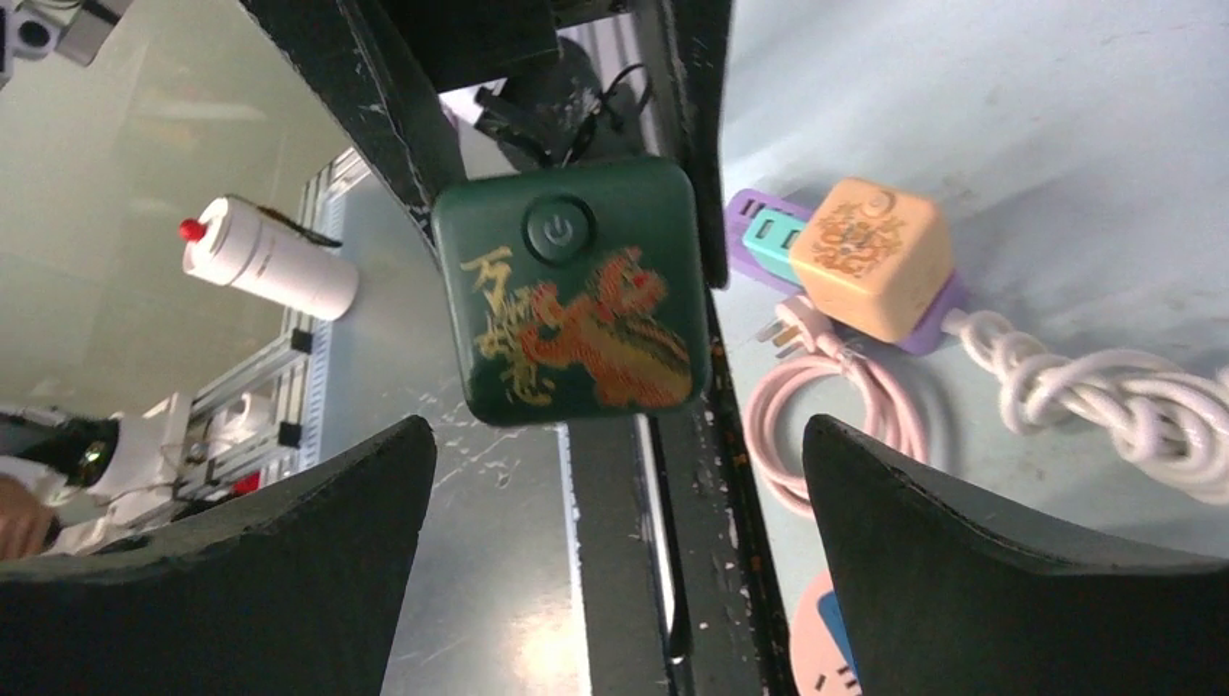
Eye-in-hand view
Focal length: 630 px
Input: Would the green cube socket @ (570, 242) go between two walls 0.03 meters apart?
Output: No.
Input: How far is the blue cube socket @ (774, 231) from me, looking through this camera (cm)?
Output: 34.6
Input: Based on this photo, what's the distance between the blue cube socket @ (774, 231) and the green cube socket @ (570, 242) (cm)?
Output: 24.2
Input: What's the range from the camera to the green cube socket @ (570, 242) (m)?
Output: 0.129
